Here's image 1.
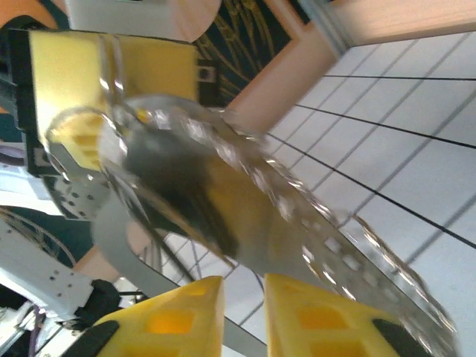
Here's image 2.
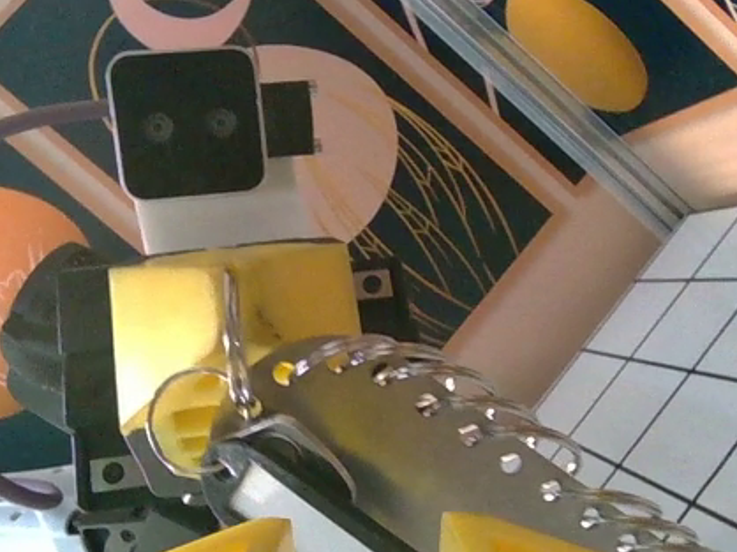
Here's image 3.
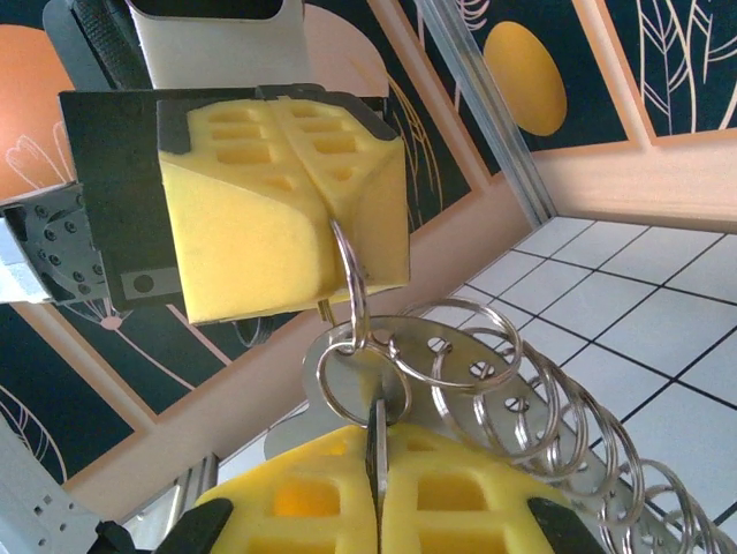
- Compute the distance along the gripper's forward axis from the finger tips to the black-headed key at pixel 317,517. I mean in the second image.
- 2.0 centimeters.
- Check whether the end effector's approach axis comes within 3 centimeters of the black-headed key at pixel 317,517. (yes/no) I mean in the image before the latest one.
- Yes.
